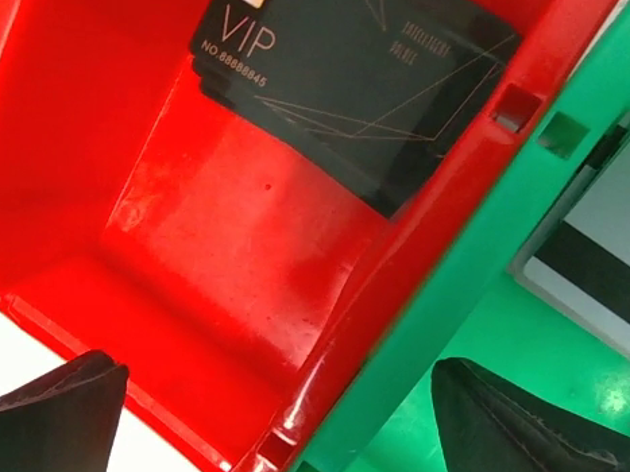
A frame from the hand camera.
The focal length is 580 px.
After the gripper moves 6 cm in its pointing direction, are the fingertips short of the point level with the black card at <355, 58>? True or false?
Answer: true
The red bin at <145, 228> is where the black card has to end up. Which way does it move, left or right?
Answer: left
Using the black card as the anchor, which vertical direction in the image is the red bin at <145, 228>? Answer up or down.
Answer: down
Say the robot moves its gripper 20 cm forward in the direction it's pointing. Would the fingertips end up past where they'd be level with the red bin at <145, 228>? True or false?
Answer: true
